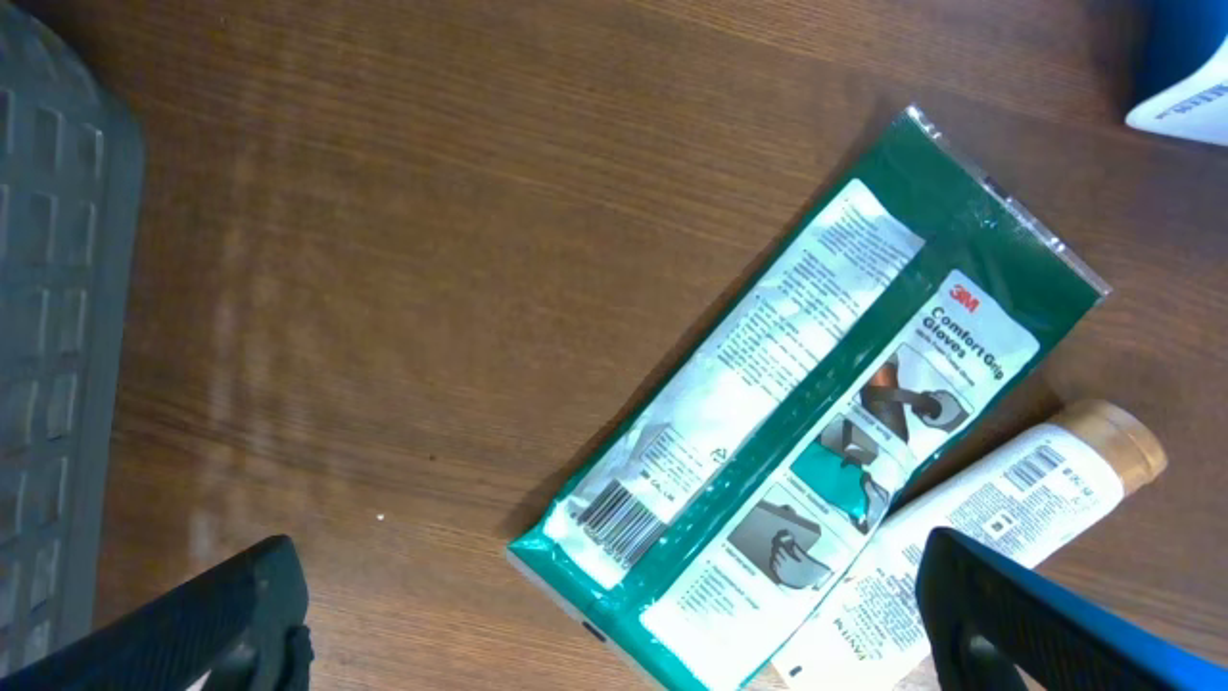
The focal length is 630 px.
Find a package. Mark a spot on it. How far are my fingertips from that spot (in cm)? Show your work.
Where the fingertips would meet: at (610, 566), depth ≈ 9.5 cm
Package: at (914, 296), depth ≈ 31.9 cm
Forward = object depth − fingertip depth = 31.9 − 9.5 = 22.4 cm
Right of the fingertips ≈ 15.4 cm
Down from the fingertips ≈ -5.9 cm
Straight-line distance = √(forward² + right² + down²) = √(22.4² + 15.4² + (-5.9)²) = 27.8 cm
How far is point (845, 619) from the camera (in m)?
0.314
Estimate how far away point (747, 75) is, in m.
0.325
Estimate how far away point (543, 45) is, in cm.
31.9
